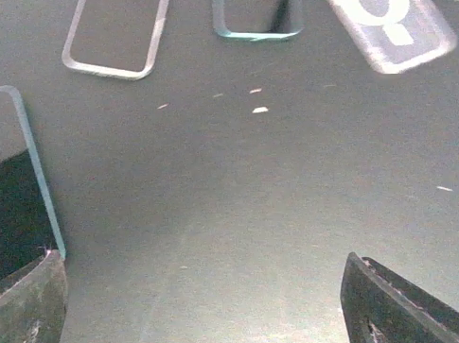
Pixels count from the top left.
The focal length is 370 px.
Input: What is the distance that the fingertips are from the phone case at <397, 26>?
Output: approx 34.1 cm
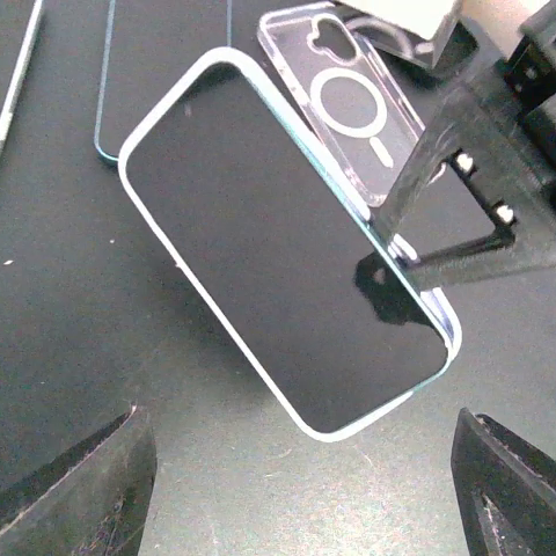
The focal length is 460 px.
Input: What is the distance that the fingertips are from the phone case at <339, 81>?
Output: approx 28.2 cm
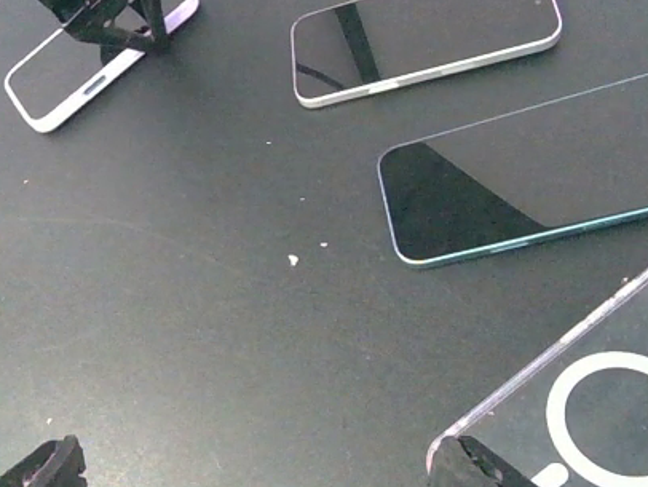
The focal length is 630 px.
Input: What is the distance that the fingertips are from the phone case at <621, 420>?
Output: approx 21.9 cm
